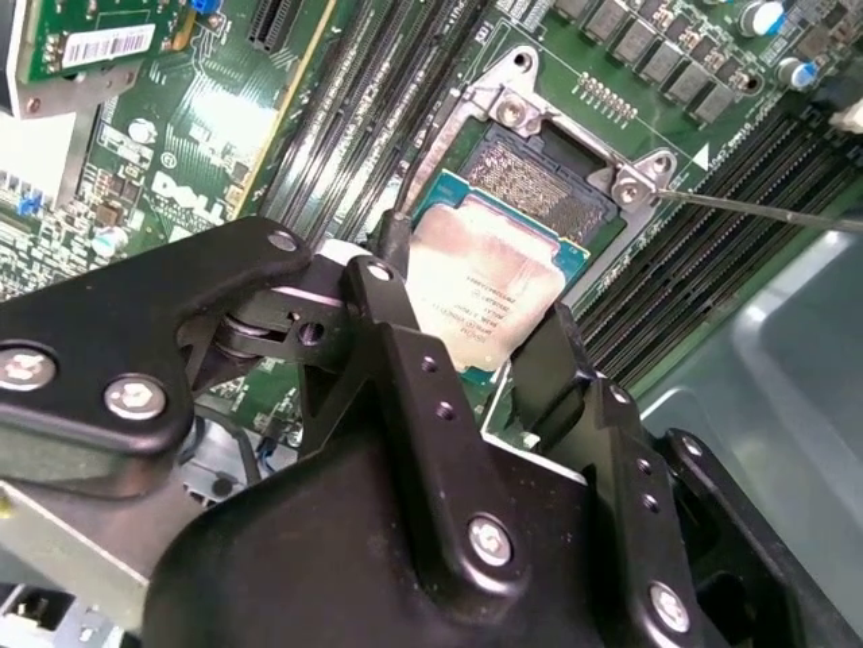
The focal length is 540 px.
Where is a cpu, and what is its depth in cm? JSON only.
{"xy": [476, 289], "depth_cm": 14.2}
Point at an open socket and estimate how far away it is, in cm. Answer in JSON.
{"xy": [540, 182], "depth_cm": 17.5}
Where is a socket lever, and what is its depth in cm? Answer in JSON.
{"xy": [755, 207], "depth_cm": 13.4}
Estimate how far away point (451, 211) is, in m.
0.134
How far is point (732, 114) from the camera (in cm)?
16.3
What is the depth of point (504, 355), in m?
0.155
